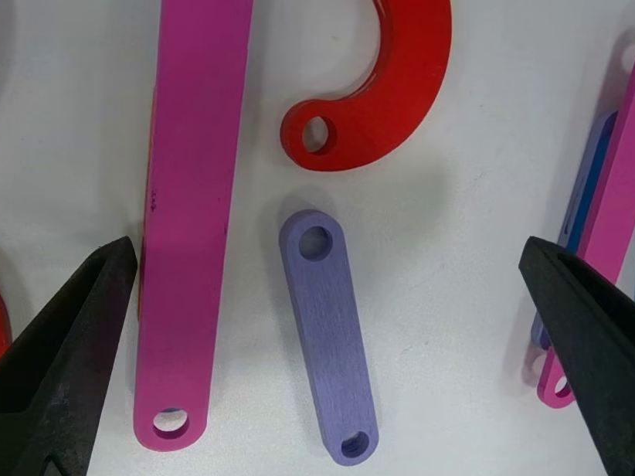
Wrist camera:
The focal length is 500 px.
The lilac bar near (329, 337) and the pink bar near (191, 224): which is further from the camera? lilac bar
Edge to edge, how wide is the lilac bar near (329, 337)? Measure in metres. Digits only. 0.019
